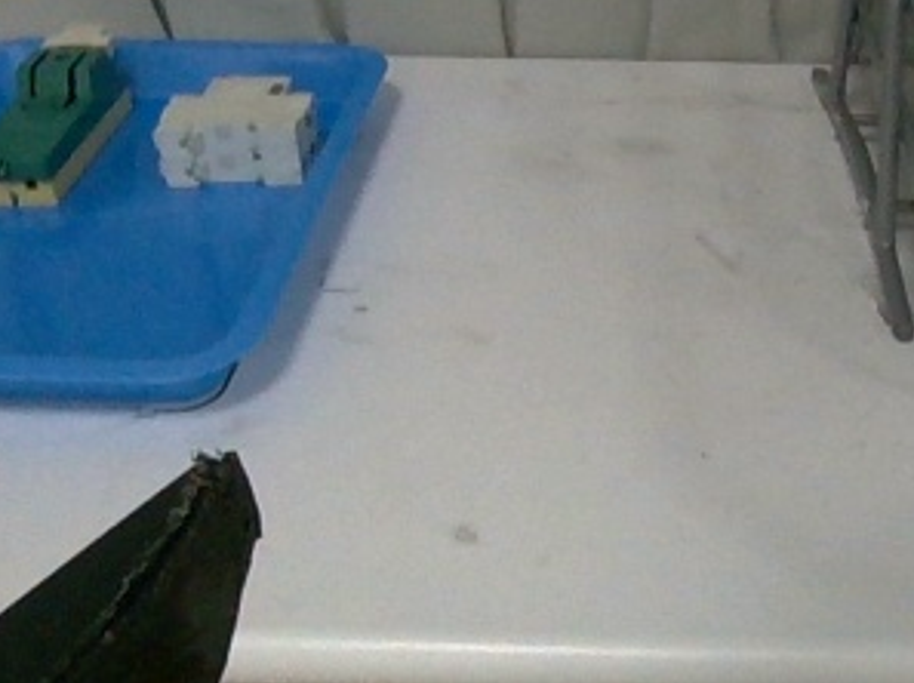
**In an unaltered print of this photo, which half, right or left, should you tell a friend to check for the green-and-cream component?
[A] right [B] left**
[B] left

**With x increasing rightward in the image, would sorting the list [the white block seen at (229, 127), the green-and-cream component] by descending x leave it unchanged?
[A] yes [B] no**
[A] yes

